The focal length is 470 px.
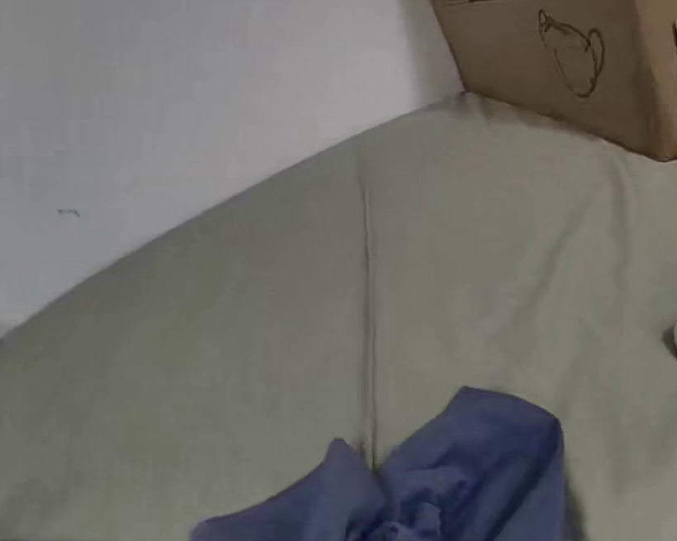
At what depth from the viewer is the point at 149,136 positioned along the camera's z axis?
3.060 feet

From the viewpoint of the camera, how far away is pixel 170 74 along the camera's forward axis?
2.918 feet

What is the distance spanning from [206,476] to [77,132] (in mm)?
867

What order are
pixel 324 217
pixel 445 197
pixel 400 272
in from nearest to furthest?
pixel 400 272, pixel 445 197, pixel 324 217

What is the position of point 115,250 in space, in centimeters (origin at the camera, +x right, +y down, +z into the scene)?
(-51.8, -6.3, 101.6)

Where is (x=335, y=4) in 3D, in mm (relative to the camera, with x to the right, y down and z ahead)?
(19, -561, 898)

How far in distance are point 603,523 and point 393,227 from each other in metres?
0.408

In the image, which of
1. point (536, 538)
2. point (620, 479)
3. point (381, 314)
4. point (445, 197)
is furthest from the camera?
point (445, 197)

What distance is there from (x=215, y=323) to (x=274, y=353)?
13.1 centimetres

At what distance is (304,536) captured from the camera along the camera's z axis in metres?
0.233

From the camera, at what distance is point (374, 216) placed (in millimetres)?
608

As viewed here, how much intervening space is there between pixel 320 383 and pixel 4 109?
0.959 meters

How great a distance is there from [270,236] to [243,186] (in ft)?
1.200

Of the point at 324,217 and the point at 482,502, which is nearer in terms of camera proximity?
the point at 482,502

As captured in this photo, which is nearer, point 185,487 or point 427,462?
point 427,462

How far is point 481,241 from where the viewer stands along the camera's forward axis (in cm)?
46.8

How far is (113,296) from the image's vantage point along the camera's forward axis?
0.806 m

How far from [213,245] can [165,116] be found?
1.174 ft

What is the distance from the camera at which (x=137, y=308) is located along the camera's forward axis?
69.2 centimetres

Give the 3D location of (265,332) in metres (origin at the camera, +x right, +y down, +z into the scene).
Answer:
(-0.076, 0.064, 0.477)

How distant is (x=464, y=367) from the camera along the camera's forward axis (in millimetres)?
334

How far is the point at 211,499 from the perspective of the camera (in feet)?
1.006

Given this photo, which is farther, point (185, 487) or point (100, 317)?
point (100, 317)
